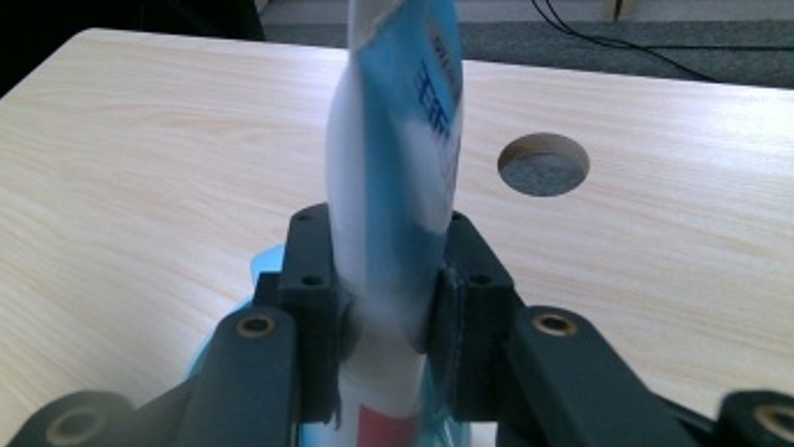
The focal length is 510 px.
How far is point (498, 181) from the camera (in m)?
0.293
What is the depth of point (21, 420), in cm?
28.5
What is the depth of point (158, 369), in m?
0.279
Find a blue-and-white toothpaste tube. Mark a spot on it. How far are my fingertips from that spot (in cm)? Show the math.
Where the fingertips would meet: at (369, 244), depth ~ 11.2 cm
Blue-and-white toothpaste tube: at (394, 126), depth ~ 6.7 cm
Ahead = object depth - fingertip depth = 6.7 - 11.2 = -4.5 cm
Right of the fingertips ~ 0.0 cm
Down from the fingertips ~ -1.8 cm
Straight-line distance = sqrt(ahead**2 + right**2 + down**2) = sqrt((-4.5)**2 + 0.0**2 + (-1.8)**2) = 4.8 cm
